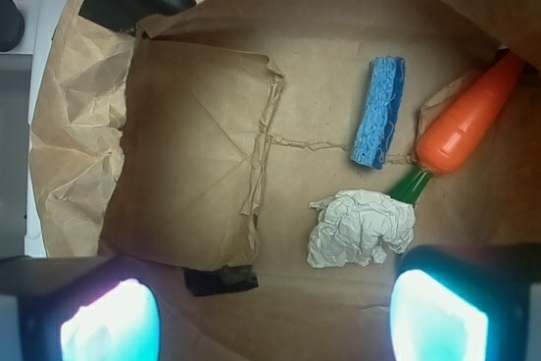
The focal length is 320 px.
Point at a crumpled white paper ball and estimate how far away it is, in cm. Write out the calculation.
Pixel: (362, 229)
Edge pixels: (312, 230), (413, 225)
Apparent size = √((413 − 312)² + (230 − 225)²) = 101 px
Physical size ≈ 5.7 cm
Distance = focal length × physical size ÷ apparent size = 320 × 5.7 ÷ 101 = 18.1 cm
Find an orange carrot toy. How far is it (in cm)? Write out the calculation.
Pixel: (468, 115)
Edge pixels: (440, 115), (478, 144)
Apparent size = √((478 − 440)² + (144 − 115)²) = 48 px
Physical size ≈ 2.8 cm
Distance = focal length × physical size ÷ apparent size = 320 × 2.8 ÷ 48 = 18.7 cm
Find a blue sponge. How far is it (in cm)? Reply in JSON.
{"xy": [377, 111], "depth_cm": 19.1}
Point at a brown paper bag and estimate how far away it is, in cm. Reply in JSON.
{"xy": [79, 121], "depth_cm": 11.8}
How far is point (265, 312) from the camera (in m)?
0.207
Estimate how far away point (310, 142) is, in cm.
22.0
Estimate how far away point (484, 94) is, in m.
0.186
